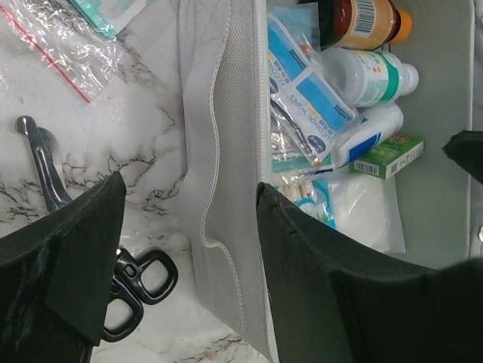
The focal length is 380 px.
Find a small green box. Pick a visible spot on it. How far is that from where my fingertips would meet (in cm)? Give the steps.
Where the fingertips would meet: at (186, 192), depth ≈ 14.9 cm
Small green box: at (388, 158), depth ≈ 30.4 cm
Ahead = object depth − fingertip depth = 30.4 − 14.9 = 15.5 cm
Right of the fingertips ≈ 15.6 cm
Down from the fingertips ≈ -0.7 cm
Straight-line distance = √(ahead² + right² + down²) = √(15.5² + 15.6² + (-0.7)²) = 22.0 cm
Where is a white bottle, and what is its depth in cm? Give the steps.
Position in the image: (368, 77)
Edges: (370, 52), (370, 105)
Span in the image = 105 − 52 = 53 px
True span ≈ 4.0 cm
Depth = focal length × true span / span in the image = 380 × 4.0 / 53 = 28.7 cm
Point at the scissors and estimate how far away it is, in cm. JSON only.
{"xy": [128, 289], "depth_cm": 23.5}
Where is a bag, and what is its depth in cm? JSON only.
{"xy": [452, 217], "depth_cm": 31.3}
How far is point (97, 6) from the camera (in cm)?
21.6
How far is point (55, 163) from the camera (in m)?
0.21
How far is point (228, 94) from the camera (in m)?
0.20
